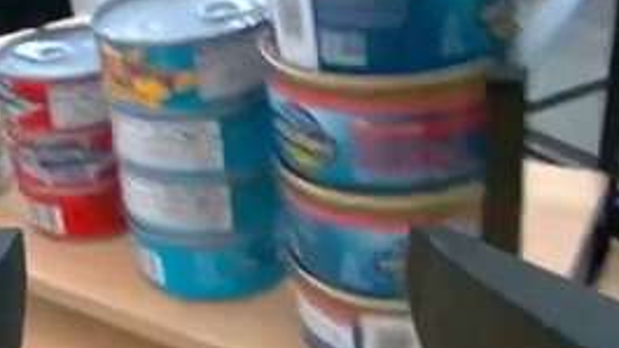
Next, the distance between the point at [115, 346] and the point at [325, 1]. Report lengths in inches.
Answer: approximately 8.8 in
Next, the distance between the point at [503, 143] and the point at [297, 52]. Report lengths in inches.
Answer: approximately 2.7 in
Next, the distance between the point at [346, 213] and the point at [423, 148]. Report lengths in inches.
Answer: approximately 1.4 in
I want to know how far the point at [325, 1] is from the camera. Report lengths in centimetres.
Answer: approximately 23.5 cm
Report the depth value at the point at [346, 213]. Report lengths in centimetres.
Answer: approximately 26.7 cm
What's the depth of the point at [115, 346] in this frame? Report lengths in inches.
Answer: approximately 14.8 in
